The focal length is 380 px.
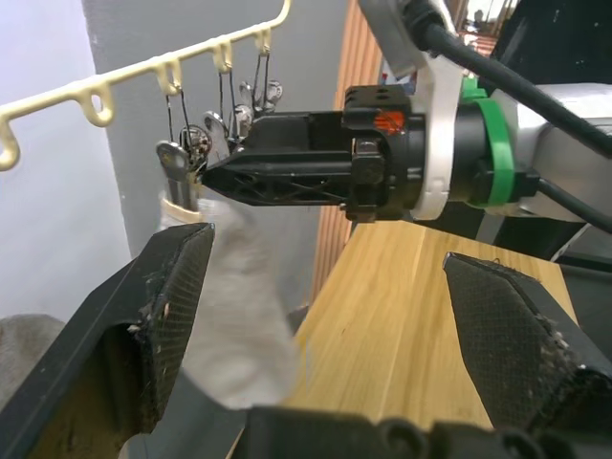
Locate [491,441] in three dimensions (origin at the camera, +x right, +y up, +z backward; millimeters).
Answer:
(26, -29, -51)

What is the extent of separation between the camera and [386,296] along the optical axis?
0.447 meters

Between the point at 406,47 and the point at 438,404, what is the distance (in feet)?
1.018

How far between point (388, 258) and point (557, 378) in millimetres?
451

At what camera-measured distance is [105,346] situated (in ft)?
0.194

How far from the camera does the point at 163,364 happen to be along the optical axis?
0.069m

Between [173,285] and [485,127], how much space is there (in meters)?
0.131

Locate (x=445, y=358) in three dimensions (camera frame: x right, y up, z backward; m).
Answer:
(0.142, -0.129, -0.375)

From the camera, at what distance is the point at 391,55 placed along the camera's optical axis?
141mm

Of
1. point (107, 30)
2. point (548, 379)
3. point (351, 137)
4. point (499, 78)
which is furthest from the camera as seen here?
point (107, 30)

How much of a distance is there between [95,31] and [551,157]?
3.028ft

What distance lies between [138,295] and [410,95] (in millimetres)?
133

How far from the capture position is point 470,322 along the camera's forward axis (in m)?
0.091

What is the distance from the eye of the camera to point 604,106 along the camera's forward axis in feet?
0.476

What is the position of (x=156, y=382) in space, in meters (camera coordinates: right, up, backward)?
(-0.026, -0.027, -0.066)

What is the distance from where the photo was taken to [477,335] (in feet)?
0.287

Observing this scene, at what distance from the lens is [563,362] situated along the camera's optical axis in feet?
0.200

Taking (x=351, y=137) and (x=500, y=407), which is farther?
(x=351, y=137)

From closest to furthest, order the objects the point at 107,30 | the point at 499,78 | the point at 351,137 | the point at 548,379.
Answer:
the point at 548,379 → the point at 499,78 → the point at 351,137 → the point at 107,30

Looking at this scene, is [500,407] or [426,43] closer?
[500,407]

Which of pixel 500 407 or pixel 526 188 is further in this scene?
pixel 526 188

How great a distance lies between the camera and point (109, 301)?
0.211 ft

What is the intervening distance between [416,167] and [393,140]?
0.014 m
